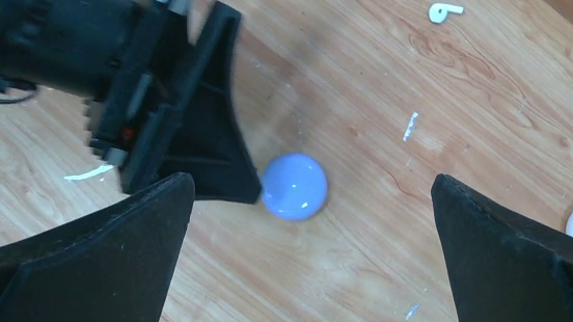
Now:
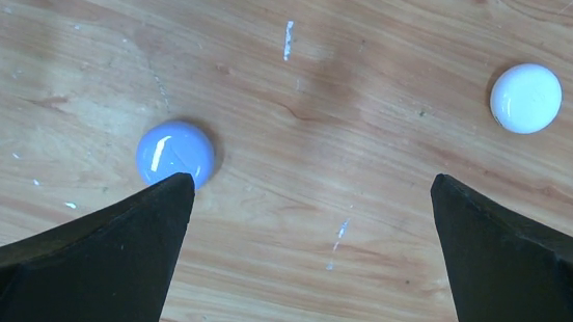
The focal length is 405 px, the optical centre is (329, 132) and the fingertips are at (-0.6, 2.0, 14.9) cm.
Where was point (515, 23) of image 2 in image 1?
out of view
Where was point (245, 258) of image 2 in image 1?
[312, 310]
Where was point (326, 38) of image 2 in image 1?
[440, 134]
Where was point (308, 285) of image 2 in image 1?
out of view
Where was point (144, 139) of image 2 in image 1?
[273, 163]
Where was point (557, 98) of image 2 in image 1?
out of view
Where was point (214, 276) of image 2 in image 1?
[275, 320]
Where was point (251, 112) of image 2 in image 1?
[364, 172]
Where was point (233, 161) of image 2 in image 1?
[335, 209]
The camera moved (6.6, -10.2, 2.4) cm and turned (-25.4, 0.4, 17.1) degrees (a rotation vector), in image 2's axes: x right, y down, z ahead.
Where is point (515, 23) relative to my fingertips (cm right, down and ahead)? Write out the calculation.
In image 1: out of view, so can't triangulate
Estimated depth: about 28.5 cm
Right of the camera = (x - centre x) * depth / focal length = (515 - 329) * 28.5 / 405 = 13.1 cm
Down from the camera = (y - centre y) * depth / focal length = (23 - 132) * 28.5 / 405 = -7.7 cm
From the fingertips = (right, down, depth) - fingertips = (13.1, -7.7, 28.5) - (-0.6, 2.0, 14.9) = (13.7, -9.7, 13.6) cm
Would closing now pinch that exact spot? no
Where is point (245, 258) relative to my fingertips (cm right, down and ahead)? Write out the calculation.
In image 1: (312, 310)
Lens distortion: small
Without the rotation = (312, 310) rotated by (25.4, -0.4, -17.1) degrees = (334, 120)
Parallax in y = 120 - 258 = -138 px
Pixels from centre = 120 - 132 = -12 px
Depth = (focal length * move down - pixels from centre * move ahead) / parallax = (405 * (-10.2) - (-12) * 2.4) / (-138) = (-4131 - (-28.8)) / (-138) = -4102.2 / (-138) = 29.7 cm
Right of the camera = (x - centre x) * depth / focal length = (245 - 329) * 29.7 / 405 = -6.2 cm
Down from the camera = (y - centre y) * depth / focal length = (258 - 132) * 29.7 / 405 = 9.2 cm
From the fingertips = (right, down, depth) - fingertips = (-6.2, 9.2, 29.7) - (-0.6, 2.0, 14.9) = (-5.6, 7.2, 14.8) cm
Would closing now pinch that exact spot? no
